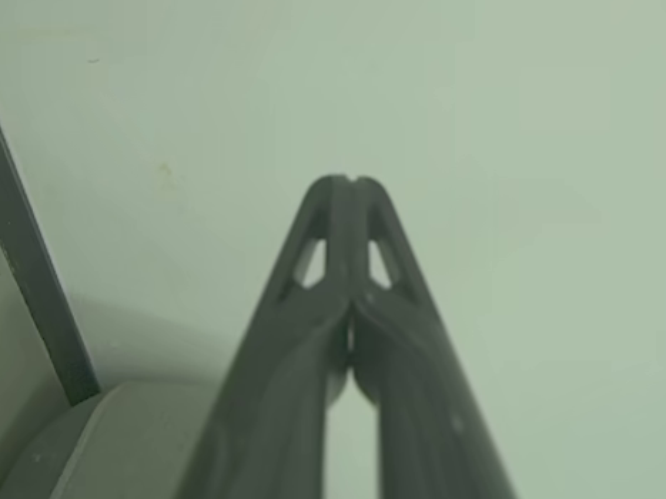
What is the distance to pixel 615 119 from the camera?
2.002 ft

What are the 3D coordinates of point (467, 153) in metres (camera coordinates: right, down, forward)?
(0.128, -0.091, 0.648)

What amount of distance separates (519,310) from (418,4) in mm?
348

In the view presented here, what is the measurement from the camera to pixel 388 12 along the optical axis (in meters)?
0.577

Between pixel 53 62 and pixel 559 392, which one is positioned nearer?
pixel 53 62

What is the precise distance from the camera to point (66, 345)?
0.856 m

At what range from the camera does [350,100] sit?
0.630 meters

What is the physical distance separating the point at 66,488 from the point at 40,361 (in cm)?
20.0

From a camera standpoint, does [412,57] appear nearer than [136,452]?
Yes

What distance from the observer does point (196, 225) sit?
28.91 inches

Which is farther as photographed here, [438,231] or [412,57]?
[438,231]

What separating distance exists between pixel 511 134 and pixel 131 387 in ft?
1.683

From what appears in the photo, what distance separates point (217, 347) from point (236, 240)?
0.525 ft

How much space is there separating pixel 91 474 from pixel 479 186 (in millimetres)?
482

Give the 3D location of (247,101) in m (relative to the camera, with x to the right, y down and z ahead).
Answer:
(-0.079, -0.139, 0.642)

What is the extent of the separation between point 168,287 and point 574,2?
0.513 metres

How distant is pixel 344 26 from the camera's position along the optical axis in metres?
0.589

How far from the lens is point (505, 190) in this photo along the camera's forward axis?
0.665 metres

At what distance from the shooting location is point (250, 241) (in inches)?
29.03

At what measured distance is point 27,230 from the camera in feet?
2.485

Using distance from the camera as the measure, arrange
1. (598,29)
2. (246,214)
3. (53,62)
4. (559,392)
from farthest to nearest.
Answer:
(559,392), (246,214), (53,62), (598,29)

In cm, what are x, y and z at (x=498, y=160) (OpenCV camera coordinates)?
(15.7, -8.4, 64.8)

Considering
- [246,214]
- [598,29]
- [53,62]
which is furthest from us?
[246,214]
